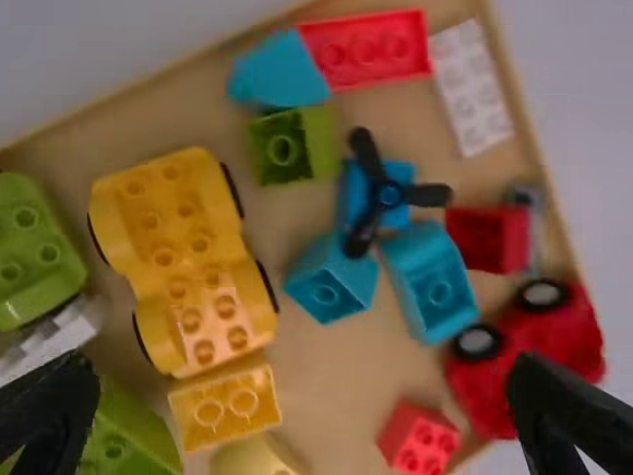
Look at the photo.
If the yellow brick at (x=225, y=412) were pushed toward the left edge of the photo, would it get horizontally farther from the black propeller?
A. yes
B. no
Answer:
A.
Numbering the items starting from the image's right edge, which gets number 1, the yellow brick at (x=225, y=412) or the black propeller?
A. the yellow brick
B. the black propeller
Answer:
B.
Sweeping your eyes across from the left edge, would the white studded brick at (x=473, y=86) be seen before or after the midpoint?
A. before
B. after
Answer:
B.
